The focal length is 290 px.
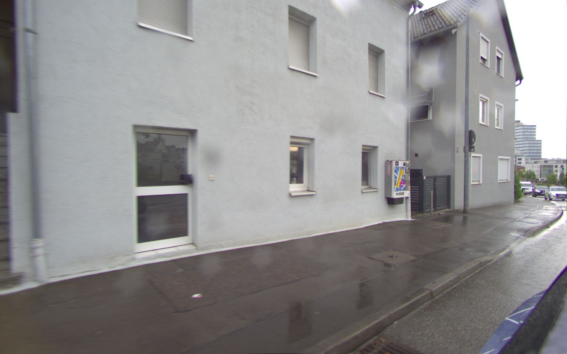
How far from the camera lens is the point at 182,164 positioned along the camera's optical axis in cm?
486

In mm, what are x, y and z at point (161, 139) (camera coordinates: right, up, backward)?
(-1870, 517, -4654)

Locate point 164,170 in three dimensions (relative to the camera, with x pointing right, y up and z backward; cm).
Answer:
(-183, 5, -465)

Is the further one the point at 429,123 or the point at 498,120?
the point at 498,120

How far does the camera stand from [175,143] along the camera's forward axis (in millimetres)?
4791

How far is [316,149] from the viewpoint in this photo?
6.57m

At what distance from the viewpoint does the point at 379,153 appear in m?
8.13

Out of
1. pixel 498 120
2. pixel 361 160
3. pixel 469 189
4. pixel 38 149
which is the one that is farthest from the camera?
pixel 498 120

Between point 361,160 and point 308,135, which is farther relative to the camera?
point 361,160

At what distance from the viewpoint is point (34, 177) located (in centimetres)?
345

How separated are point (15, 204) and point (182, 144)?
2218mm

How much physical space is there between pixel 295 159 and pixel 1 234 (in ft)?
15.9

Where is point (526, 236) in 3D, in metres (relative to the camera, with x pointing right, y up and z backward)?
(6.26, -1.54, -7.43)

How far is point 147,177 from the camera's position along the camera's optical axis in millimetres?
4524

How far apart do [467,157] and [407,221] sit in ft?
20.6

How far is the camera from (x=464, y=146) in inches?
477

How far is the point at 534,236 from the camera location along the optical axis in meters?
7.66

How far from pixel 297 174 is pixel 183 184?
2.73 meters

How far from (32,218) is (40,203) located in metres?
0.19

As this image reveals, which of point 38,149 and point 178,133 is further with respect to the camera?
point 178,133

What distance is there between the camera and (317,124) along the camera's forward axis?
21.4 feet

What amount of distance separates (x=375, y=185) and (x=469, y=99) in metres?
6.22

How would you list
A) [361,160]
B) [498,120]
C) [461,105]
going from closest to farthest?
[361,160], [461,105], [498,120]
